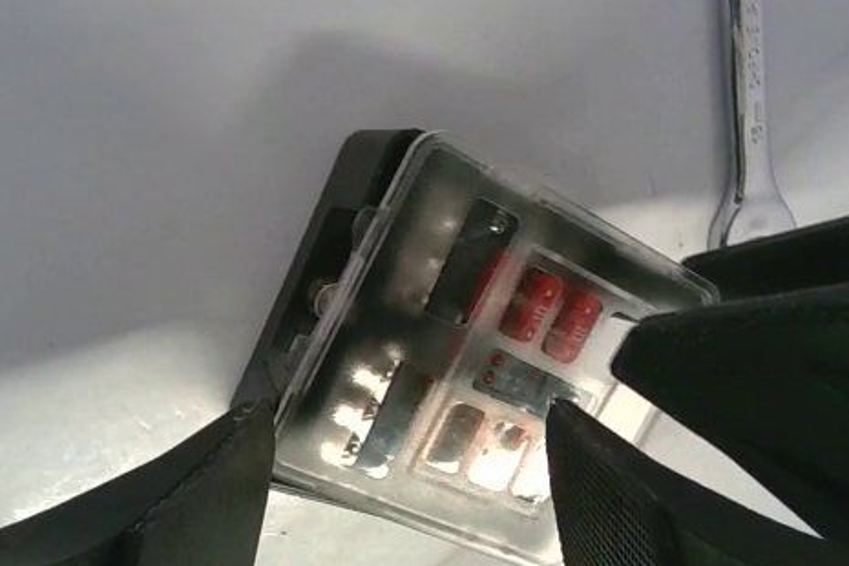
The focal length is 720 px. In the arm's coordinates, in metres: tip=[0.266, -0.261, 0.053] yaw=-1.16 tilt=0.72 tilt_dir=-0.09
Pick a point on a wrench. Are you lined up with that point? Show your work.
Wrench: at (751, 210)
Going straight down, the gripper lands at: (363, 393)
Offset right in the picture ~ 0.143 m
Offset up in the picture ~ 0.032 m
Picture right, in the arm's axes = (cos(yaw), sin(yaw)) = (cos(-1.16), sin(-1.16)) = (0.399, -0.917)
Picture up, in the arm's axes = (-sin(yaw), cos(yaw)) = (0.917, 0.399)
Move = offset right * picture right + offset up * picture up = 0.143 * (0.399, -0.917) + 0.032 * (0.917, 0.399) = (0.086, -0.118) m
Goal = tip + move = (0.266, -0.261) + (0.086, -0.118) = (0.352, -0.379) m
Length of the move = sqrt(0.086**2 + (-0.118)**2) = 0.146 m
Lined up (within 0.02 m)? 0.146 >= 0.02, so no
